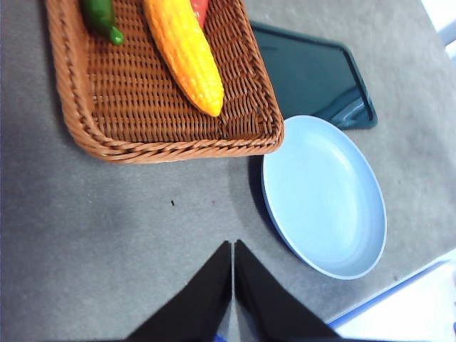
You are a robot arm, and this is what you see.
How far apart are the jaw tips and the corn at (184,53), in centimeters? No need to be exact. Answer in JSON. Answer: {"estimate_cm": 23}
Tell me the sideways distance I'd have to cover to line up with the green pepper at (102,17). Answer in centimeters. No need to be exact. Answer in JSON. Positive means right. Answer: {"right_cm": -12}
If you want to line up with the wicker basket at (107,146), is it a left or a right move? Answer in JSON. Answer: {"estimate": "left"}
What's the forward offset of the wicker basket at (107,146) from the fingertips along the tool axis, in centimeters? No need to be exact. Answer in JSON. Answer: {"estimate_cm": 10}
